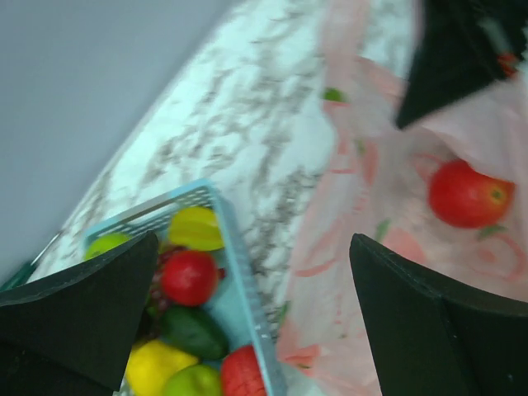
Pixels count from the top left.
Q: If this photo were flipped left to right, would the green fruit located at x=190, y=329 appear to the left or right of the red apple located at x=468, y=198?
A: right
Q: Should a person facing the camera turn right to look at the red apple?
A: no
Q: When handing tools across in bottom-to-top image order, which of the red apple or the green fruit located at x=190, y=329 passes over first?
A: the green fruit
